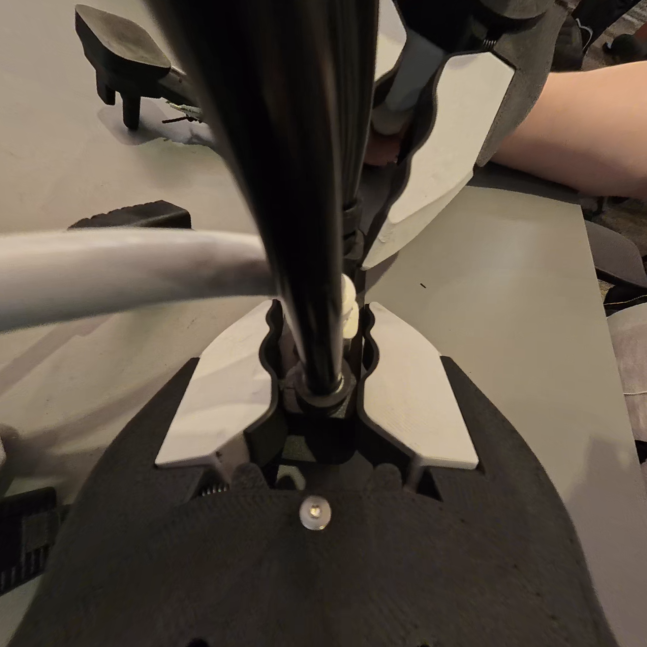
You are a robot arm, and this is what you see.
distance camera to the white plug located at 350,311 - 9.5 centimeters.
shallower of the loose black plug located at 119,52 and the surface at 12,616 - The surface at 12,616.
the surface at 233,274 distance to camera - 4.6 centimeters.
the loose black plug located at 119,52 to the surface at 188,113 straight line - 4.4 centimeters.
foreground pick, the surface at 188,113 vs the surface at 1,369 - The surface at 1,369.
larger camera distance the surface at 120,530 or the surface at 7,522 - The surface at 7,522.
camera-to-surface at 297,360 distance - 11.1 centimeters.
